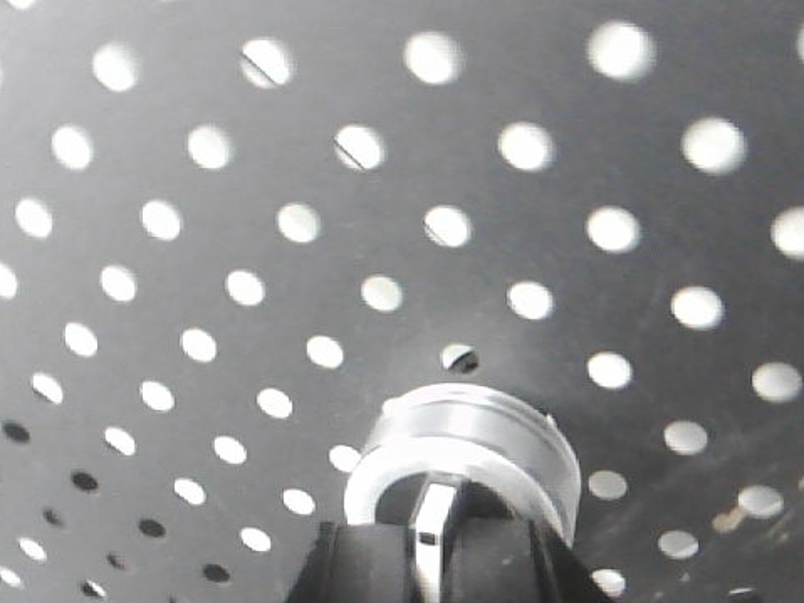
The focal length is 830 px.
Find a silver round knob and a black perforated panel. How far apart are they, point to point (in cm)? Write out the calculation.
Silver round knob: pixel (479, 445), depth ≈ 12.2 cm
Black perforated panel: pixel (150, 239), depth ≈ 13.7 cm
Offset in the image plane ≈ 6.2 cm
Depth offset = 13.7 - 12.2 = 1.5 cm
Total distance = √(offset in the image plane² + depth offset²) = √(6.2² + 1.5²) = 6.4 cm
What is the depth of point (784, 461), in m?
0.132
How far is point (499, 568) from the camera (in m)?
0.098
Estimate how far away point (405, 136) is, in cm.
11.7
